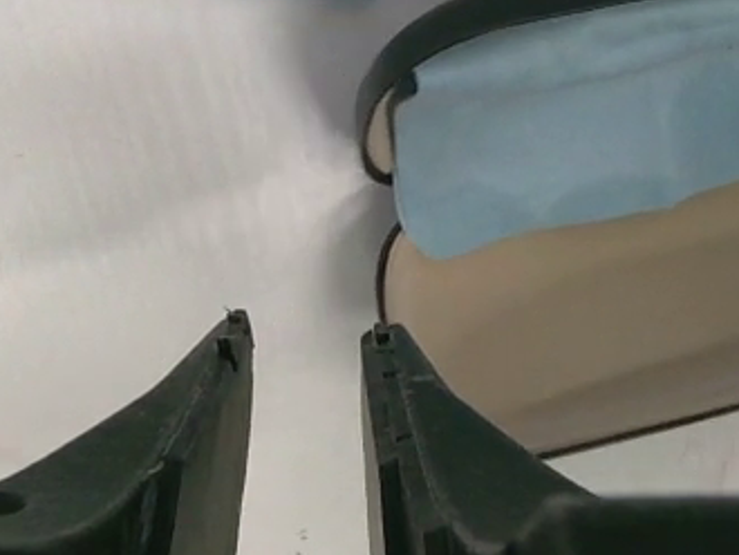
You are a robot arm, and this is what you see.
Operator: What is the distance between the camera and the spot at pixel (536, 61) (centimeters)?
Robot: 15.0 centimeters or so.
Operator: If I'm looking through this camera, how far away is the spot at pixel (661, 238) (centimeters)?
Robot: It's about 20.4 centimeters away.
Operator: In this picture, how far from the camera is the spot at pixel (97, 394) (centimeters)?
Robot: It's 20.4 centimeters away.
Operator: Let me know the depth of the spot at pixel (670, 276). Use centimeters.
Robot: Roughly 20.2 centimeters from the viewpoint.
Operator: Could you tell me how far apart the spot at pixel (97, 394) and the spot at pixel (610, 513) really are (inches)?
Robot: Around 7.3 inches.
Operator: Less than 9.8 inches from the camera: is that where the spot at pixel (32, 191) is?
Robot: Yes.
